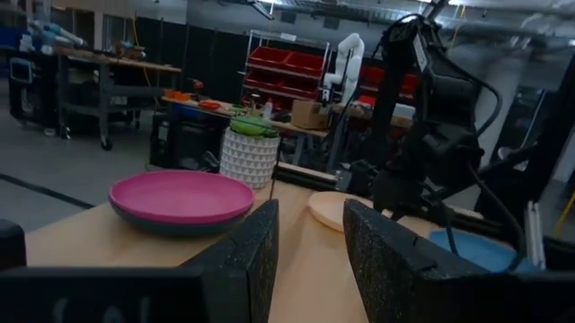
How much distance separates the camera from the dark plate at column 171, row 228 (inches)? 14.0 in
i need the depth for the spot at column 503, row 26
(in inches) 156.7 in
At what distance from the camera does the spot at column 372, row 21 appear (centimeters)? 454.1 cm
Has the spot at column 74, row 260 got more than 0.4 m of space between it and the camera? No
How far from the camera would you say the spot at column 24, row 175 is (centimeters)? 248.4 cm
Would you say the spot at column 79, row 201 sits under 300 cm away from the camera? Yes
